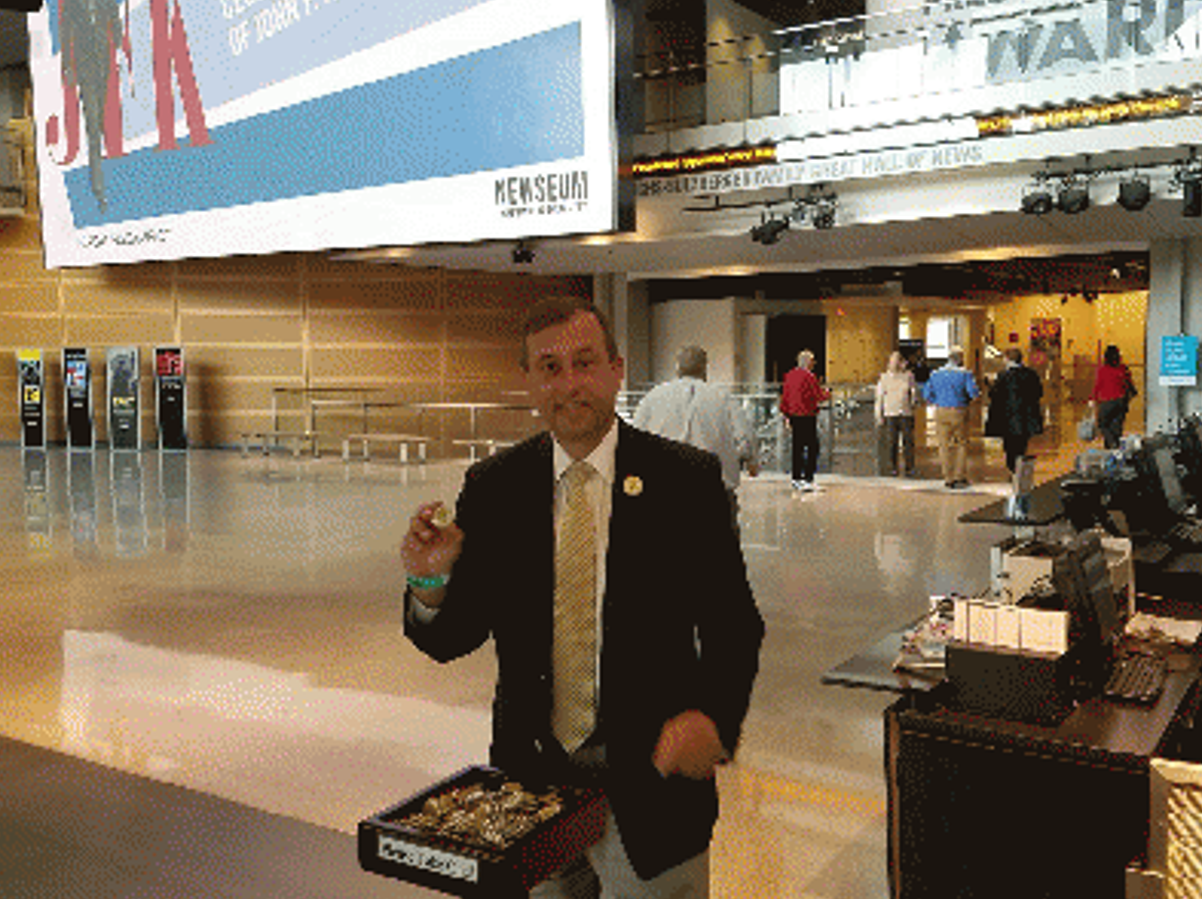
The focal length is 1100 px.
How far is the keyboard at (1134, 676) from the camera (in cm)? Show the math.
Endpoints: (1104, 683), (1164, 683)
Physical span ≈ 14.0 cm
Span in the image = 1164 - 1104 = 60 px
Distance from the camera = focal length × physical span / span in the image = 1100 × 14.0 / 60 = 256.7 cm
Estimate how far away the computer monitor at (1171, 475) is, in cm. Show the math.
Endpoints: (1158, 445), (1179, 515)
Physical span ≈ 32.7 cm
Span in the image = √((1179 - 1158)² + (515 - 445)²) = 73 px
Distance from the camera = focal length × physical span / span in the image = 1100 × 32.7 / 73 = 492.7 cm
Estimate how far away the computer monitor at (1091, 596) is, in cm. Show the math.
Endpoints: (1077, 534), (1108, 647)
Physical span ≈ 27.6 cm
Span in the image = √((1108 - 1077)² + (647 - 534)²) = 117 px
Distance from the camera = focal length × physical span / span in the image = 1100 × 27.6 / 117 = 259.5 cm
